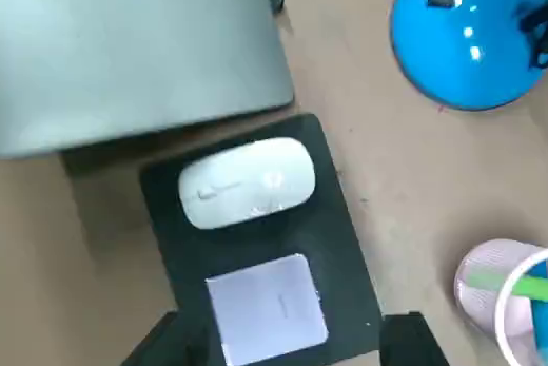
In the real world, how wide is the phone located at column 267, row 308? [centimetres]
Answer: Approximately 9 cm.
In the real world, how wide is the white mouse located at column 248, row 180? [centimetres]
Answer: Approximately 6 cm.
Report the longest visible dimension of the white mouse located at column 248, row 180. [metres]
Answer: Approximately 0.11 m.
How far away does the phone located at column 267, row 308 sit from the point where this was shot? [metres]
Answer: Close to 0.34 m.
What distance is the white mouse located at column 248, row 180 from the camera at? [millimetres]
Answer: Around 322 mm.
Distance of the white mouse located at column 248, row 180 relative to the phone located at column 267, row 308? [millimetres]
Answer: approx 109 mm
